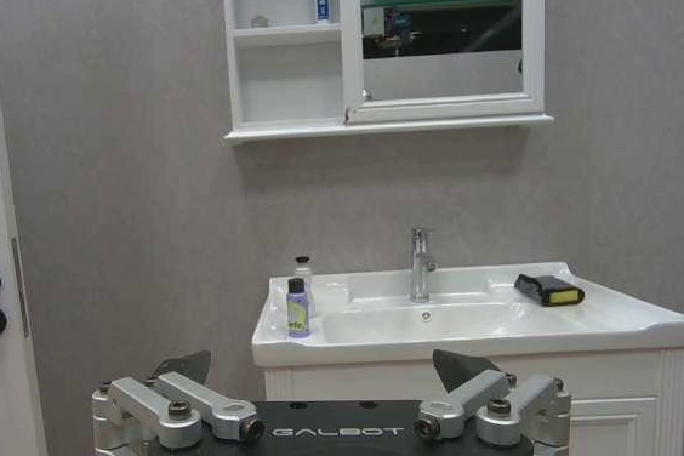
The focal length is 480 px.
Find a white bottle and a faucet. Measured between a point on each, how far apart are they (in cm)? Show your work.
White bottle: pixel (302, 261), depth ~ 110.6 cm
Faucet: pixel (423, 264), depth ~ 120.3 cm
Gap across the image ~ 30.8 cm
Depth gap = 120.3 - 110.6 = 9.7 cm
Straight-line distance = sqrt(gap across the image**2 + depth gap**2) = sqrt(30.8**2 + 9.7**2) = 32.3 cm
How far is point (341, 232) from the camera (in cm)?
128.1
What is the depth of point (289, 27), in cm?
113.7
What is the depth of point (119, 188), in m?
1.27
